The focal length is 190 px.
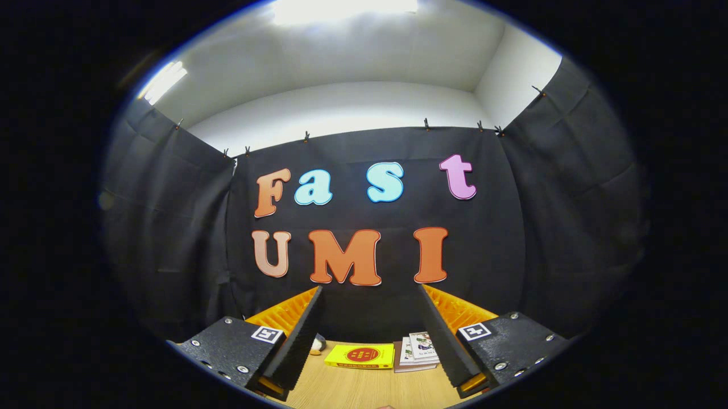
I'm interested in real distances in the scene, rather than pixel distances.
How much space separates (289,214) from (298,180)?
24.4 centimetres

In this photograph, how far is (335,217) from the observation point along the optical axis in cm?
95.1

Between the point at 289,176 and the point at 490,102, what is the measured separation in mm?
2512

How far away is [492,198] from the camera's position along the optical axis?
858 mm

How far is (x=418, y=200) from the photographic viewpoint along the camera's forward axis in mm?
913

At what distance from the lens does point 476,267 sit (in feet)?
2.527

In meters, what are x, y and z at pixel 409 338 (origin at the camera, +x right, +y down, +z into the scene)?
(0.166, 0.607, 0.590)

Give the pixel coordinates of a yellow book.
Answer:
(360, 356)

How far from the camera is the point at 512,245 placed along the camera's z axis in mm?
765

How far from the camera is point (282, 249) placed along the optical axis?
952 mm

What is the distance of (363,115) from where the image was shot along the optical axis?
157.0 cm

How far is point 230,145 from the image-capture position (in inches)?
61.16

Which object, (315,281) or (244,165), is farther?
(244,165)

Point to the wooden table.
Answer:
(352, 387)

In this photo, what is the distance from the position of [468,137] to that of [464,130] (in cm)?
6.9

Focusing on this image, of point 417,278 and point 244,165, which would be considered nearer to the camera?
point 417,278

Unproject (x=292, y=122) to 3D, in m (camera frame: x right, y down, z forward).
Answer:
(-0.787, -1.047, 1.582)

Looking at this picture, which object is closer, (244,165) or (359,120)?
(244,165)

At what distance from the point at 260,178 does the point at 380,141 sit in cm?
87.2
